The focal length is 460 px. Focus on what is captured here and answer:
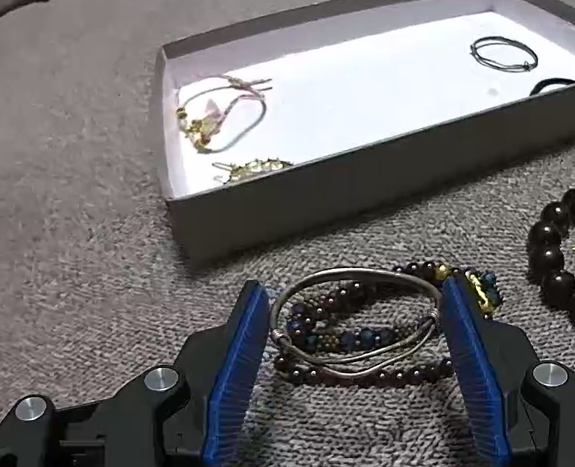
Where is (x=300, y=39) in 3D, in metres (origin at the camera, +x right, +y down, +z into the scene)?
(0.007, -0.145, 0.325)

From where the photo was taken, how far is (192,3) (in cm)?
46.9

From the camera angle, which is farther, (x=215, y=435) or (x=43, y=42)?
(x=43, y=42)

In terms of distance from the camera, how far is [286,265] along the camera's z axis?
0.186m

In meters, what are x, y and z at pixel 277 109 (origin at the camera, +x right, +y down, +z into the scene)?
(-0.007, -0.077, 0.278)

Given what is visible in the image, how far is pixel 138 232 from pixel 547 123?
0.684 feet

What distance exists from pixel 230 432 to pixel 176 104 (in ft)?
0.844

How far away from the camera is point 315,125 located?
0.850ft

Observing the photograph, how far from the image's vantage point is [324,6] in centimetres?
31.6

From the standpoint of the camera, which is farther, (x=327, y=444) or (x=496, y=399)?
(x=327, y=444)

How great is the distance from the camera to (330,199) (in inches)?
7.41

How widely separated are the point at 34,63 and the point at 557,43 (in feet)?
1.657

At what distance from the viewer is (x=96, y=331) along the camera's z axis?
17.5 centimetres

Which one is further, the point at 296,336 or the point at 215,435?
the point at 296,336

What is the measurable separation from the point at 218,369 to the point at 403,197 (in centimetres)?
13.7

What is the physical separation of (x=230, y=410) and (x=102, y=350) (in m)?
0.106

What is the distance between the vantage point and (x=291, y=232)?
7.69 inches

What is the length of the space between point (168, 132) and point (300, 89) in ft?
0.319

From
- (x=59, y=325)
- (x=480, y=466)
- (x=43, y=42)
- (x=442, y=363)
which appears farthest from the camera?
(x=43, y=42)

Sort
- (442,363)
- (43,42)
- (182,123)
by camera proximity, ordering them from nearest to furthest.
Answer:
(442,363) < (182,123) < (43,42)

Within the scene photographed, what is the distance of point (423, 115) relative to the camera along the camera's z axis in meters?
0.249

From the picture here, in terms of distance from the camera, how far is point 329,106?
0.892 feet

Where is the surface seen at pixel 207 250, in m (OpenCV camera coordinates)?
(-0.033, 0.007, 0.190)
